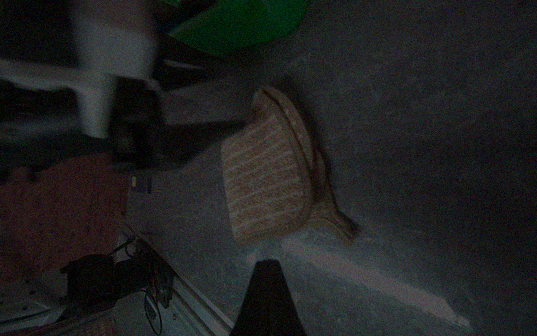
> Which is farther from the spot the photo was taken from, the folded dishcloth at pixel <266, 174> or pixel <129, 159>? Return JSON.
{"answer": "folded dishcloth at pixel <266, 174>"}
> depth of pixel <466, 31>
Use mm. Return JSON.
{"answer_mm": 128}
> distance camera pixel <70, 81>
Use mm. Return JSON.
{"answer_mm": 91}
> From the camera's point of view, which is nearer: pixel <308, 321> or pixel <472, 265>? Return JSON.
{"answer": "pixel <472, 265>"}
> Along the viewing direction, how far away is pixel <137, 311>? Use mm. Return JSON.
{"answer_mm": 482}
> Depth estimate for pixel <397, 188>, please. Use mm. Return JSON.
{"answer_mm": 148}
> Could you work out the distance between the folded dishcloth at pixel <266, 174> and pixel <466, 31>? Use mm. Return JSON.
{"answer_mm": 178}
